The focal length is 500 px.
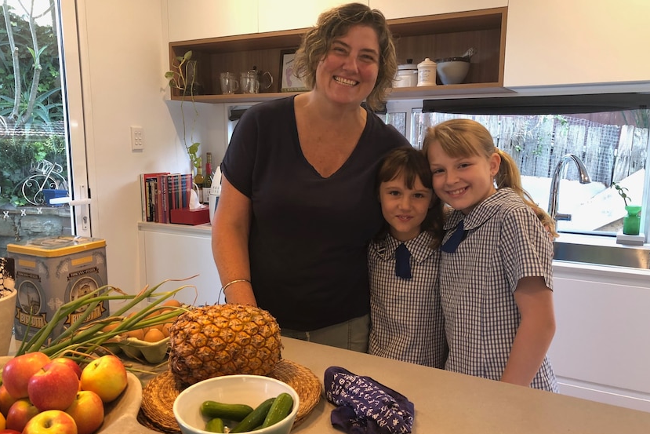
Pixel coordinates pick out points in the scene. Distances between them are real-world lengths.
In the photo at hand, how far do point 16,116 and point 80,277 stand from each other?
163 centimetres

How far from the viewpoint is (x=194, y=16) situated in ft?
8.91

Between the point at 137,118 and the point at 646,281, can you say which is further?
the point at 137,118

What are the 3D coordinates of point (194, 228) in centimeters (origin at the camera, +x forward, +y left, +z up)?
(262, 69, -6)

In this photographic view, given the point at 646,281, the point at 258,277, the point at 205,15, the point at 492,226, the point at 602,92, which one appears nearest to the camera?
the point at 492,226

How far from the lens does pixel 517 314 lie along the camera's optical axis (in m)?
1.12

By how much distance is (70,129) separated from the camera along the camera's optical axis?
2.38 meters

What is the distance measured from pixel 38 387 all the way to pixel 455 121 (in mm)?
1026

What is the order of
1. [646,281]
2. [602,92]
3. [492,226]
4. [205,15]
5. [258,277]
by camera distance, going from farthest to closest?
[205,15] → [602,92] → [646,281] → [258,277] → [492,226]

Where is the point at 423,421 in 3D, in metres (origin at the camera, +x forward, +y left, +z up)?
(0.74, -0.15, -0.31)

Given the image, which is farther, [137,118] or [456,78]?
[137,118]

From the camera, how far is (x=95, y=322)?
84cm

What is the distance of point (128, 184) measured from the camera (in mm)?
2706

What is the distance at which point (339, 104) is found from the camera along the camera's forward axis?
1.29 meters

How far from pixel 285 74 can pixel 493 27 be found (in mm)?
1126

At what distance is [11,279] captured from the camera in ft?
2.84

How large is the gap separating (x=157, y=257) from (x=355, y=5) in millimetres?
1970

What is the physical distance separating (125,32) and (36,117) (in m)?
0.66

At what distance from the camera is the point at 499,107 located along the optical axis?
2.42 meters

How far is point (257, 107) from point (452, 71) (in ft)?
4.10

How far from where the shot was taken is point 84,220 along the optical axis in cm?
250

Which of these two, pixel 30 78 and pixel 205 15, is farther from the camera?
pixel 205 15

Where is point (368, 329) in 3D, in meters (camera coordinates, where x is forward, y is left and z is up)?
(1.35, -0.12, -0.31)
